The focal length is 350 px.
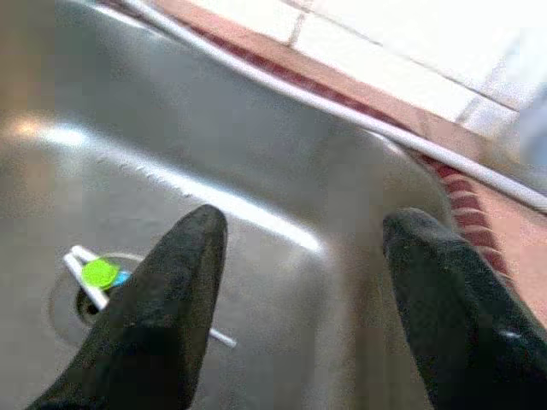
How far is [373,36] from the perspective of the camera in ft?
1.094

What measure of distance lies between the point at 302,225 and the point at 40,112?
281 mm

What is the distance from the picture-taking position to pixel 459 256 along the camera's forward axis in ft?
0.226

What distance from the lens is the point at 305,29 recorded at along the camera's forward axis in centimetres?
34.3

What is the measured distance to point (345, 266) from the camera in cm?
32.5

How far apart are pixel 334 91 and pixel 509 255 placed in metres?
0.187

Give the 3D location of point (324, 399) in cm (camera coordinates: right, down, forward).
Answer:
(3.8, 15.0, 25.4)

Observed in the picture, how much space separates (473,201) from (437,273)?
8.20 inches

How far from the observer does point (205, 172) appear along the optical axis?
14.02 inches

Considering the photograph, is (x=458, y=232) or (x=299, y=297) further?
(x=299, y=297)

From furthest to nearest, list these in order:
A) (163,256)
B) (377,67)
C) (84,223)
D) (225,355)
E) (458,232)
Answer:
1. (377,67)
2. (84,223)
3. (225,355)
4. (458,232)
5. (163,256)

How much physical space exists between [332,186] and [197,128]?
141 mm

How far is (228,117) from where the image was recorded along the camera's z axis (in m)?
0.312

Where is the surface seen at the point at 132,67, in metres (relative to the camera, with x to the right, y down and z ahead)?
(-0.127, -0.119, 0.304)

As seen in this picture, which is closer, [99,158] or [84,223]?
[84,223]

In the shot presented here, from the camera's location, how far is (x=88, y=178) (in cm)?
33.9

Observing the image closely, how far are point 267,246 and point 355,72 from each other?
0.670 ft

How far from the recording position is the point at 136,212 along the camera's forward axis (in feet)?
1.095

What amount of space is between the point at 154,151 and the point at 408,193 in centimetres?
25.0

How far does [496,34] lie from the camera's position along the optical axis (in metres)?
0.311

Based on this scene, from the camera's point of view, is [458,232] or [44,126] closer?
[458,232]

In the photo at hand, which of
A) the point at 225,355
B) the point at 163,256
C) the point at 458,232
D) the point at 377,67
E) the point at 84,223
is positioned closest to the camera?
the point at 163,256

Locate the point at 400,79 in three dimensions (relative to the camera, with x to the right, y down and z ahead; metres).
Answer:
(0.131, -0.124, 0.349)
